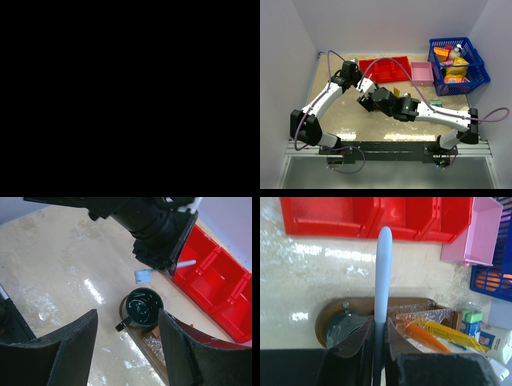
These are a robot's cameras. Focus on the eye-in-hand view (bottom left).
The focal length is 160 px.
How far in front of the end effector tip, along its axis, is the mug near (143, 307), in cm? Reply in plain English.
Roughly 15.8 centimeters.
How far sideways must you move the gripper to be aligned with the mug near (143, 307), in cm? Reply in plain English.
It's 3.9 centimeters to the right.
